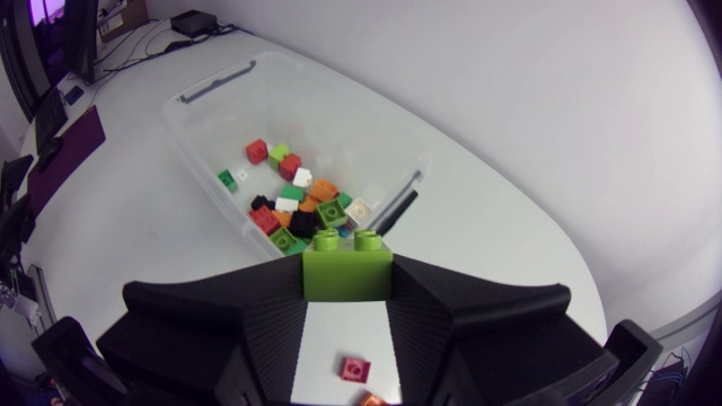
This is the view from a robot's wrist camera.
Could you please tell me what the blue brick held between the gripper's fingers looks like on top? The held brick is green, not blue, with studs on top.
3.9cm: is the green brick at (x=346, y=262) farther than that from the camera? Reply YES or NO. YES
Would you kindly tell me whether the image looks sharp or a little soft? A little soft.
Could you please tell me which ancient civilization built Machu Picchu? Machu Picchu was built by the Inca civilization.
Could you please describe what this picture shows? A black gripper holds a small block above a pale table, with a clear plastic bin of colorful toy bricks nearby.
